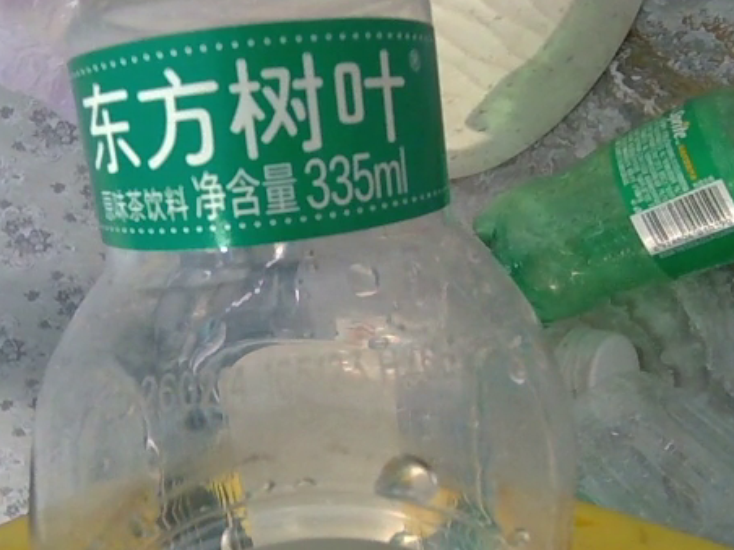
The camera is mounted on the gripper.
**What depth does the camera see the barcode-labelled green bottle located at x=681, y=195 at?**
8.8 inches

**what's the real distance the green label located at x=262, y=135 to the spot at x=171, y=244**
0.6 inches

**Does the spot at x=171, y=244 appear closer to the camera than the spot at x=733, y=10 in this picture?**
yes

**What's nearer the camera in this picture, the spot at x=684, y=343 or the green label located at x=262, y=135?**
the green label located at x=262, y=135

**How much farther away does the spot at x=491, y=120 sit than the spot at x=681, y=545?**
9.8 inches

